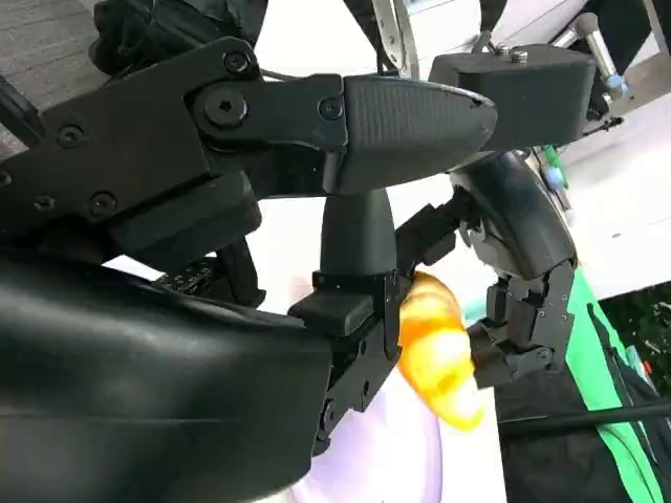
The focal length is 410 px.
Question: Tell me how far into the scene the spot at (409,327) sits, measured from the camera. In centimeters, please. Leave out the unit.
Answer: 20.4

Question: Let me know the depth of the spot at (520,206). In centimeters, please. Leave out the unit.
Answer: 18.9

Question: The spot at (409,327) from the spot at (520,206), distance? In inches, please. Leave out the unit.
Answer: 3.1

